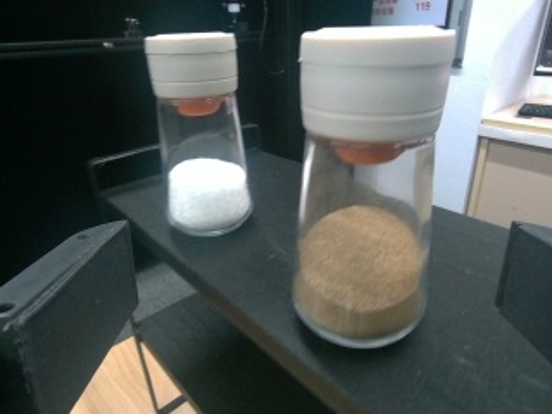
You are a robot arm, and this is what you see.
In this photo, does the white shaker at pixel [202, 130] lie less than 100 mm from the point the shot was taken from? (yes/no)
no
